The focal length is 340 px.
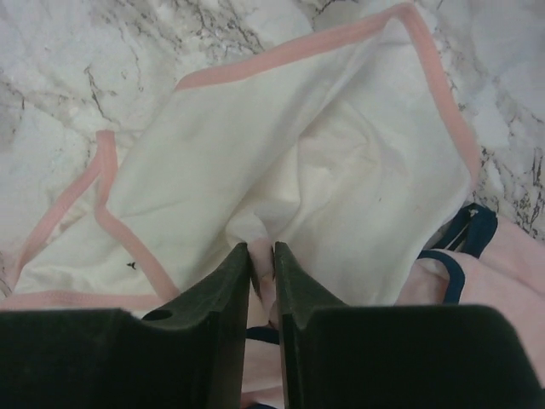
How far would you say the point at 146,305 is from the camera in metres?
0.17

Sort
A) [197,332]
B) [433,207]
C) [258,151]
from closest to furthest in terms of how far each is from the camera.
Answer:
1. [197,332]
2. [258,151]
3. [433,207]

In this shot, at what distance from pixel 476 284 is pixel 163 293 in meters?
0.16

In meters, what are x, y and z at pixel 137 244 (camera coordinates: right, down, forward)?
(-0.062, 0.017, 0.149)

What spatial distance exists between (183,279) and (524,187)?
18.8 cm

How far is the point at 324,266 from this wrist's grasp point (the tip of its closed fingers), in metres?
0.04

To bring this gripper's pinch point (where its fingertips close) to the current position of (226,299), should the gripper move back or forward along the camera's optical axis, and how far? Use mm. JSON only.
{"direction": "back", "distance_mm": 64}

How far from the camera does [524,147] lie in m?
0.18

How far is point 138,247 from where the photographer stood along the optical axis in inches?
5.88

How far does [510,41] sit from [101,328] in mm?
223

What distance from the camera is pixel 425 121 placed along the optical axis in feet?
0.58

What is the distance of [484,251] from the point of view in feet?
0.59

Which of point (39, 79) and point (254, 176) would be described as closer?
point (254, 176)

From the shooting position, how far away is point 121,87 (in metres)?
0.17

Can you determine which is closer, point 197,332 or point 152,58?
point 197,332

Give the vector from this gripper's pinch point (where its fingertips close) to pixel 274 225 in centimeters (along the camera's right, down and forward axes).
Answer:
(0.6, -1.1, 1.1)

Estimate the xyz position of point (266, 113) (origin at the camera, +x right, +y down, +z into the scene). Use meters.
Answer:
(-0.003, -0.039, 0.142)

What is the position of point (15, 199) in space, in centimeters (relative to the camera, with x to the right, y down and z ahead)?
(-14.2, -0.4, 18.1)

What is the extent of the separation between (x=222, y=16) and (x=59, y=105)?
98 mm

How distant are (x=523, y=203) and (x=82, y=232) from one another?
237 millimetres

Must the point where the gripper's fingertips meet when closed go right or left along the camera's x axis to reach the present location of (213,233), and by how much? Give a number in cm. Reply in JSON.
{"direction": "left", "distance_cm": 2.1}

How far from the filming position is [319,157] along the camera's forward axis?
171 millimetres

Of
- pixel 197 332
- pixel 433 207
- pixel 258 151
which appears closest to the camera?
pixel 197 332

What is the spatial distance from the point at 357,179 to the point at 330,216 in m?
0.02

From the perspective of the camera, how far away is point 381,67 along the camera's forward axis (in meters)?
0.17

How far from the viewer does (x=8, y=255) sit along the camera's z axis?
185 millimetres

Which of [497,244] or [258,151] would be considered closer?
[258,151]
